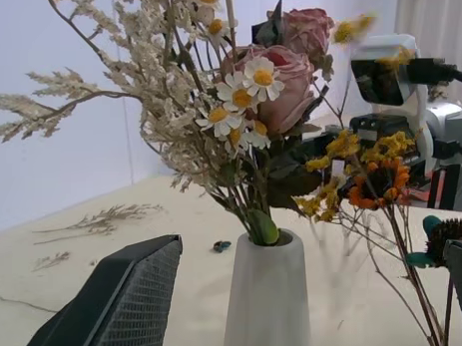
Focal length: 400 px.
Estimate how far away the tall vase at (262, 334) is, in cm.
27.5
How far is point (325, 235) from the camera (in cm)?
63.8
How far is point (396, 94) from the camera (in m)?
0.285
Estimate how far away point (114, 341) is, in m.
0.065
